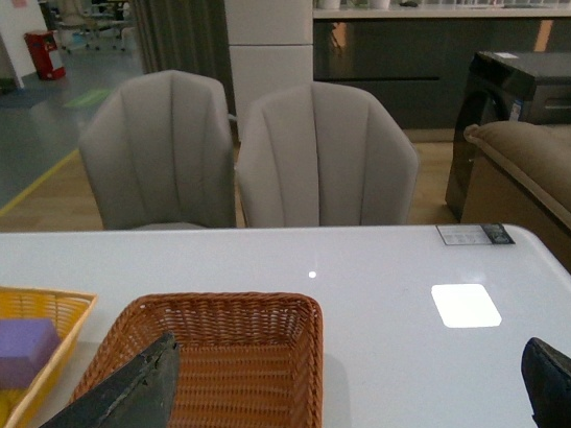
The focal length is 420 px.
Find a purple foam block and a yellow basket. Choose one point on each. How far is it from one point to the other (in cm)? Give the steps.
Purple foam block: pixel (18, 347), depth ≈ 47.7 cm
Yellow basket: pixel (69, 308), depth ≈ 56.3 cm
Gap across the image ≈ 3.5 cm
Depth gap = 56.3 − 47.7 = 8.6 cm
Straight-line distance = √(gap across the image² + depth gap²) = √(3.5² + 8.6²) = 9.3 cm
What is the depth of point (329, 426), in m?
0.460
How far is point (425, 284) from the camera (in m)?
0.703
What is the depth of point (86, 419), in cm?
6.9
